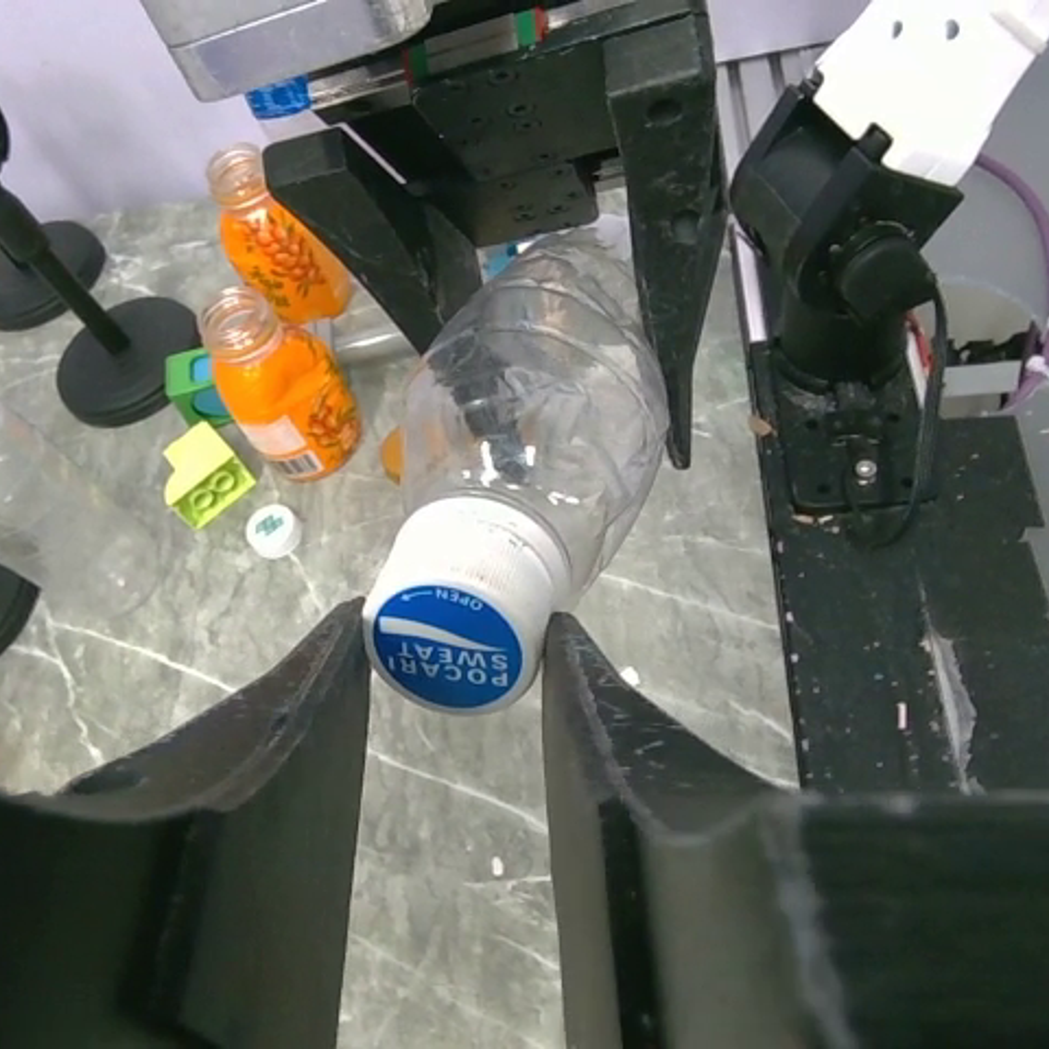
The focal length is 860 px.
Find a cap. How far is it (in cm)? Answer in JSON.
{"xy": [473, 580], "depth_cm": 12.8}
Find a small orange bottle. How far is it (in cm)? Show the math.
Position in the image: (274, 252)
Edges: (212, 162), (325, 317)
Size in pixels = sqrt((325 - 212)^2 + (317 - 162)^2) = 192 px
Physical size: about 11.6 cm
Distance from the camera = focal length * physical size / size in pixels = 860 * 11.6 / 192 = 52.0 cm
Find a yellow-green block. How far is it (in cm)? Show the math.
Position in the image: (210, 479)
Edges: (166, 502), (231, 450)
Size in pixels = sqrt((231 - 166)^2 + (502 - 450)^2) = 83 px
Physical size: about 4.7 cm
Distance from the camera = focal length * physical size / size in pixels = 860 * 4.7 / 83 = 48.7 cm
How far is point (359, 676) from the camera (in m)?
0.127
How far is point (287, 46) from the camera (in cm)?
13.3
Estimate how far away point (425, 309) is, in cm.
21.9
